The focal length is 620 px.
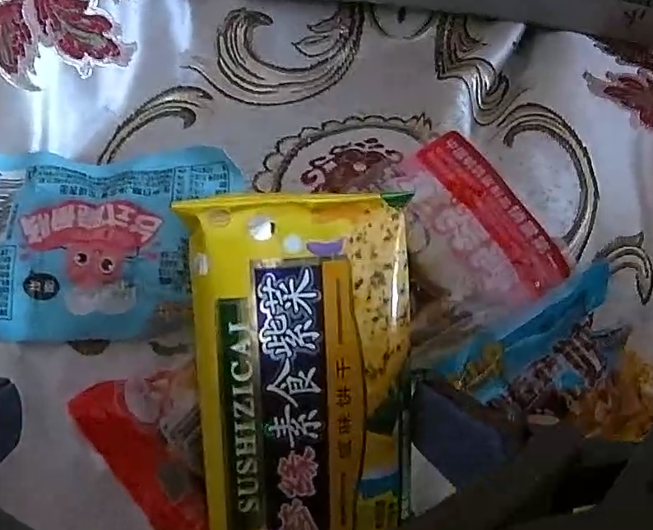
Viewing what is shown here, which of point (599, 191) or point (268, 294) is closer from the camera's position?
point (268, 294)

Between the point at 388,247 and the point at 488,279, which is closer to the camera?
the point at 388,247

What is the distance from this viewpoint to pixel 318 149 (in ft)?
0.675

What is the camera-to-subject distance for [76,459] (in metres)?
0.156

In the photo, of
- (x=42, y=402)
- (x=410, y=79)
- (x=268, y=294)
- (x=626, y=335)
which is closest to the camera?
(x=268, y=294)

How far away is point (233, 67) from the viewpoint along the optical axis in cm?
23.6

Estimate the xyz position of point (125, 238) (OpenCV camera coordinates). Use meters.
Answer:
(-0.059, -0.008, 0.172)

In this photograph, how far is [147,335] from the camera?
6.80 inches

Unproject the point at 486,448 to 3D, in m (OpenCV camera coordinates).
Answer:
(0.030, 0.034, 0.107)

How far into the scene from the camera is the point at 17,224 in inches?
6.70

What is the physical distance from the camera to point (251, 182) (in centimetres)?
19.4

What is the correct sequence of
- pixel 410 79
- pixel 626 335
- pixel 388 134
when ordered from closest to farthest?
pixel 626 335
pixel 388 134
pixel 410 79

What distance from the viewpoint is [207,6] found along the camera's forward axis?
9.60 inches

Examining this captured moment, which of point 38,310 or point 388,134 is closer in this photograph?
point 38,310

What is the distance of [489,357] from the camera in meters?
0.172

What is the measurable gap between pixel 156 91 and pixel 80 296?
3.98 inches

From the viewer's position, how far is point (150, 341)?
0.568 ft

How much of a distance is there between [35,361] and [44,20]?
0.135m

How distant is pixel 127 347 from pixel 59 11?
5.50 inches

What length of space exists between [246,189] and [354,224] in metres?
0.061

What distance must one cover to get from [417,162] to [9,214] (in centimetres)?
13.0

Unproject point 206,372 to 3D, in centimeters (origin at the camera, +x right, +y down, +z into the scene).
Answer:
(-2.7, 2.5, 13.8)

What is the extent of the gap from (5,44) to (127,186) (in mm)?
80
